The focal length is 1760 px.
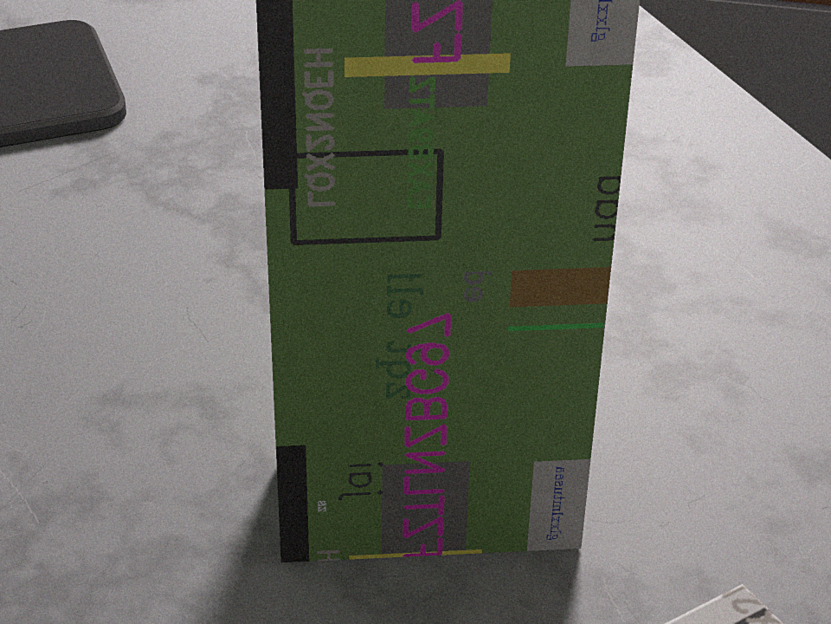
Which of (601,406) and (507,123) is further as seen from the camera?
(601,406)

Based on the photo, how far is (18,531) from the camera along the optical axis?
489mm

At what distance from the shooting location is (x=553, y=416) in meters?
0.455

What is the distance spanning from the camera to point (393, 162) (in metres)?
0.402

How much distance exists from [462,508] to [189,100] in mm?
255

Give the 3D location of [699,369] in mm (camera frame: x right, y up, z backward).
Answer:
(88, -18, -548)

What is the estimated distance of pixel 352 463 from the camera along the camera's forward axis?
45.9cm

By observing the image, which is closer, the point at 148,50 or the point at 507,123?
the point at 507,123

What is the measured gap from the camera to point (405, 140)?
1.307ft

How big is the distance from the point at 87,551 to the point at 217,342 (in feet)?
0.310

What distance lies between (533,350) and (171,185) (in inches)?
8.75

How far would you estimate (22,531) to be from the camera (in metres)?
0.489

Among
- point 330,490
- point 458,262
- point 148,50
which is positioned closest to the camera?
point 458,262

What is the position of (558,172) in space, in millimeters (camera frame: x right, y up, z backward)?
(33, 32, -407)

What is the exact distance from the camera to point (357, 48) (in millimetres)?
382

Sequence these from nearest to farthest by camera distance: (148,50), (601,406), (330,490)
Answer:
(330,490) → (601,406) → (148,50)

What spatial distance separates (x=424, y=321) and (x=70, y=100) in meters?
0.266

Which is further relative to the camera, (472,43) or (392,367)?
(392,367)

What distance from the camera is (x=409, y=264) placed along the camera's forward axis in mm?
420

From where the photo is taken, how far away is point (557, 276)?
426mm

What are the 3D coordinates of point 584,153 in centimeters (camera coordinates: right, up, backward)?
(3.9, 3.6, -40.4)

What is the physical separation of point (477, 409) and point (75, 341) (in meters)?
0.161

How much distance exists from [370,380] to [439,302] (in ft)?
0.097
